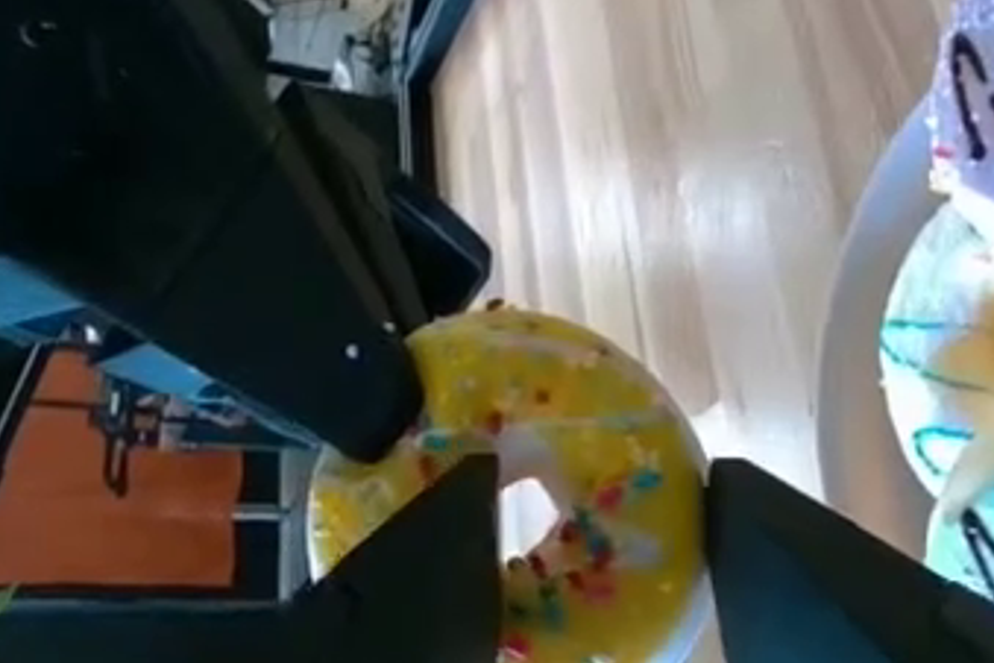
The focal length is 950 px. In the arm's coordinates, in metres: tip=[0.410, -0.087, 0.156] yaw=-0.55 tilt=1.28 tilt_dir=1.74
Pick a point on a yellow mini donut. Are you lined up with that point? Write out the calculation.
Yellow mini donut: pixel (599, 614)
Going straight down, the gripper lands at: (622, 509)
Error right in the image ≈ 0.001 m
Error up in the image ≈ -0.013 m
Image right, in the arm's axes = (cos(yaw), sin(yaw)) = (cos(-0.55), sin(-0.55)) = (0.853, -0.523)
Image up, in the arm's axes = (-sin(yaw), cos(yaw)) = (0.523, 0.853)
Move = error right × image right + error up × image up = 0.001 × (0.853, -0.523) + (-0.013) × (0.523, 0.853) = (-0.006, -0.012) m
New position = tip + move = (0.410, -0.087) + (-0.006, -0.012) = (0.404, -0.099) m
Distance to move = √((-0.006)² + (-0.012)²) = 0.013 m
Lined up (within 0.02 m)? 0.013 < 0.02, so yes
